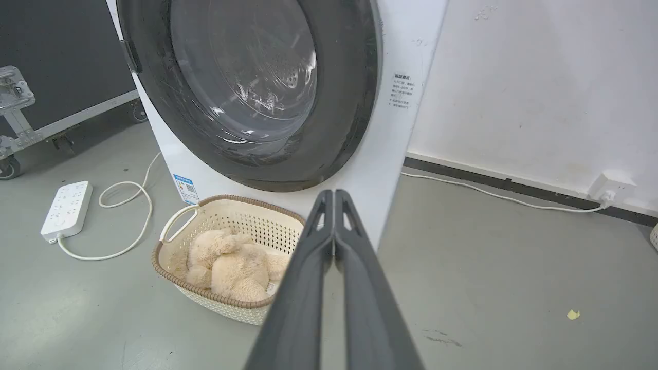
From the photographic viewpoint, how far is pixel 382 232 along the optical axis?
1.785 ft

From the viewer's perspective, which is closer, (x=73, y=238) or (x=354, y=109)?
(x=354, y=109)

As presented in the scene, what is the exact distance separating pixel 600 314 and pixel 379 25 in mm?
858

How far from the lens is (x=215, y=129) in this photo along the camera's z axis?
0.529 meters

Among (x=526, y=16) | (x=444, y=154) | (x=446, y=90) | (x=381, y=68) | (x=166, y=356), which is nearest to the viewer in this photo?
(x=381, y=68)

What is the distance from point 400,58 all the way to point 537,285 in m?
0.711

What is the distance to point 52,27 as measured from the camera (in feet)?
2.666

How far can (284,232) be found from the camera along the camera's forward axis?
0.635 m

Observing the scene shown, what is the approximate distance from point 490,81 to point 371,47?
0.663 metres

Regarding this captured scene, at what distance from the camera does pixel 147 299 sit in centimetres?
57.8

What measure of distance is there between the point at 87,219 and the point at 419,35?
1.022 meters

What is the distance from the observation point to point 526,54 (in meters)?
0.697

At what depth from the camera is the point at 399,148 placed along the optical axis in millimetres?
413

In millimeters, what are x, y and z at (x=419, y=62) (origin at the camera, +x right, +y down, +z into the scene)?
(122, -157, 332)

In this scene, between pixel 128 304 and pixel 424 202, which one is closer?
pixel 128 304

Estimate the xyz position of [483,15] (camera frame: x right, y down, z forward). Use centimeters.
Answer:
(43.4, -45.9, 68.4)

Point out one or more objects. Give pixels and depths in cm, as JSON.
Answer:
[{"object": "door", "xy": [339, 102], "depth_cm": 36.7}]

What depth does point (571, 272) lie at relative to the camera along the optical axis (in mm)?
680
